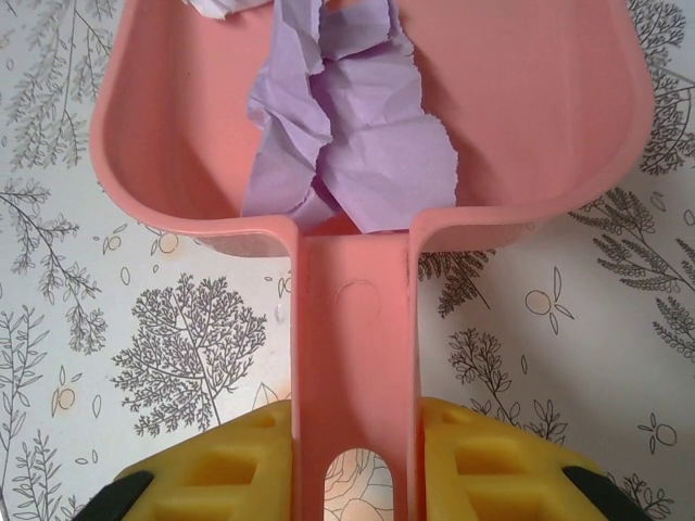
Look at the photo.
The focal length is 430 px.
How far back from point (613, 229) is point (99, 210) along the optical axis? Roughly is fine. About 4 centimeters further away.
I'd like the distance from the camera to point (194, 166). Roughly is fine. I'd say 13 centimeters.
How far back from the lens is point (53, 248)? Roughly is fine. Around 19 centimeters.
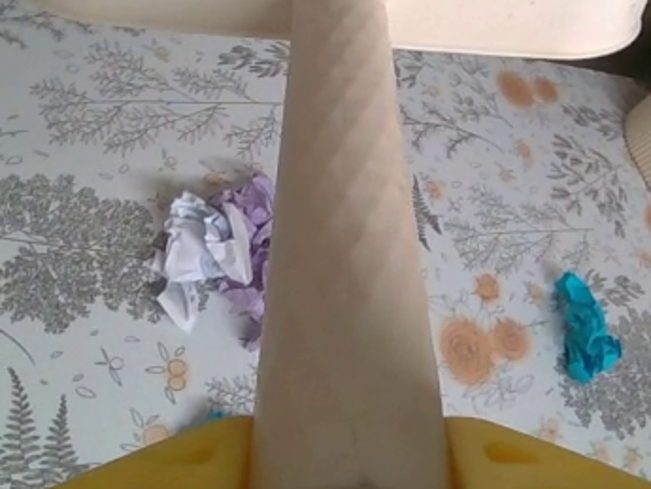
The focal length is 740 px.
How far back from point (134, 446) is point (548, 321) along the optical axis? Roughly is fine. About 17 centimeters further away.
I'd like the distance from the camera to point (489, 170). Roughly is fine. I'd say 58 centimeters.
How far back from the lens is point (563, 387)? Roughly is fine. Around 52 centimeters.
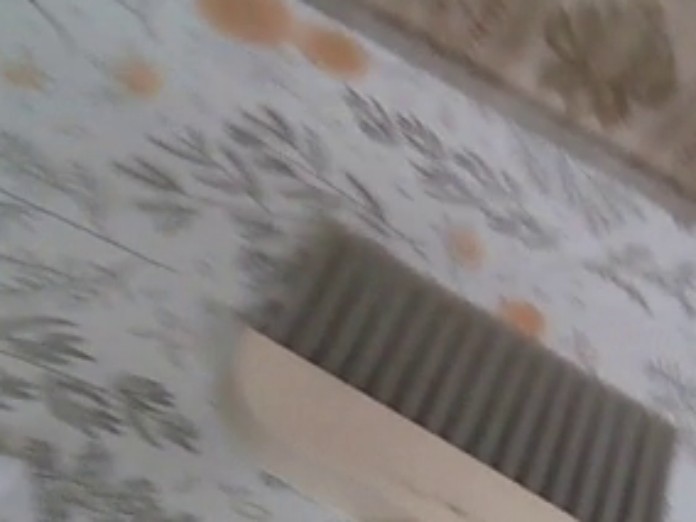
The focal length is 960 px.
I'd like the distance from the camera to point (160, 131). Roughly is fine. I'd say 36 centimeters.
How far back from the lens is point (687, 148)? Roughly is fine. Around 47 centimeters.
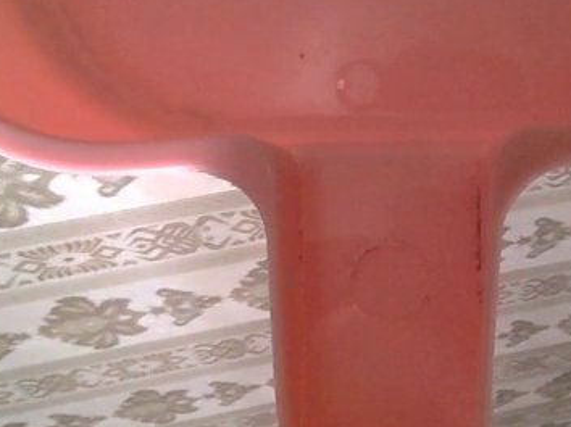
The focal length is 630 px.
I'd like the distance from the camera to point (518, 303). Roughly is fine. I'd say 51 centimeters.
How far back from the lens is point (202, 358)? Roughly is fine. Around 52 centimeters.
